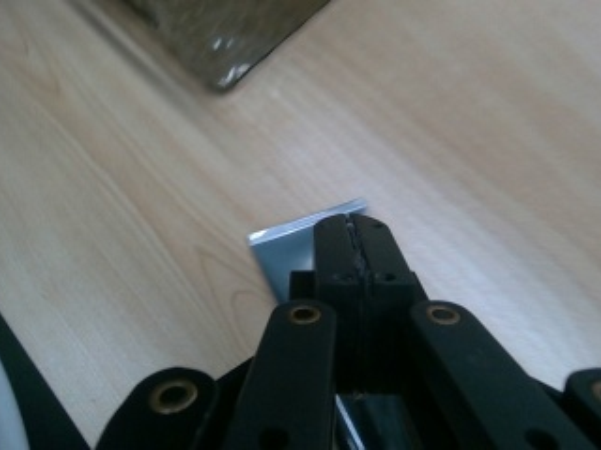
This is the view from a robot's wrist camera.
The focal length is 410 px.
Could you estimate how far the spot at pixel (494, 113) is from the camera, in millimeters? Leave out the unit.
215
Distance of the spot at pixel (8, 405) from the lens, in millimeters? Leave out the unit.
207
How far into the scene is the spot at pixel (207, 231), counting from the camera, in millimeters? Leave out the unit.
218
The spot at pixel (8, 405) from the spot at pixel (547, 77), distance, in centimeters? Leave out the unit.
32.8
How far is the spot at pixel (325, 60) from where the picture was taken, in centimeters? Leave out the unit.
23.5
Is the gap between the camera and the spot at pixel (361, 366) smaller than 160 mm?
Yes
